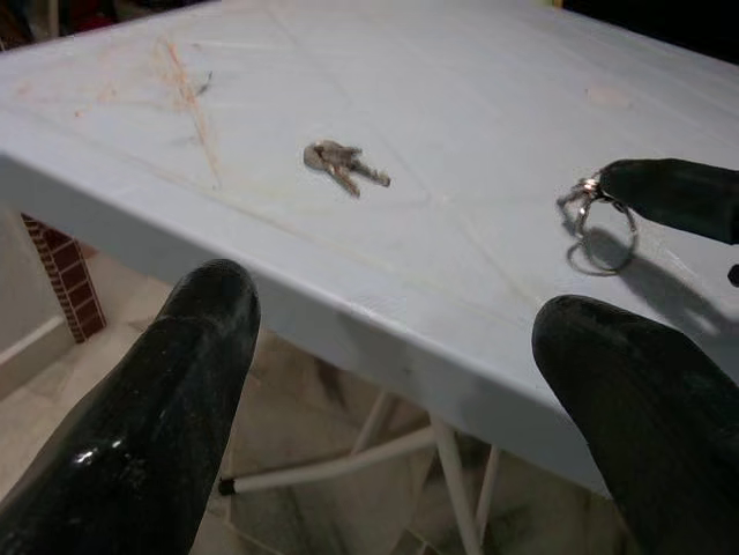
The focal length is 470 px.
Roughly how far is the spot at column 269, row 137 from the spot at column 270, row 74 in the actual scene in cm? Just the number.
9.5
As seen in the photo, which lies farther from the camera: the spot at column 270, row 74 or the spot at column 669, row 298?
spot at column 270, row 74
The spot at column 23, row 416 is less than 40 centimeters from camera, true? (yes/no)
no
How far is the spot at column 635, row 139 from me, looking through this camera in cm? Just the number.
38.8
is the spot at column 667, row 263 behind the spot at column 29, row 433 depth-wise
(yes/no)
no
Estimate the camera's range to the spot at column 269, row 137. Give it in cm. Just the number.
27.9
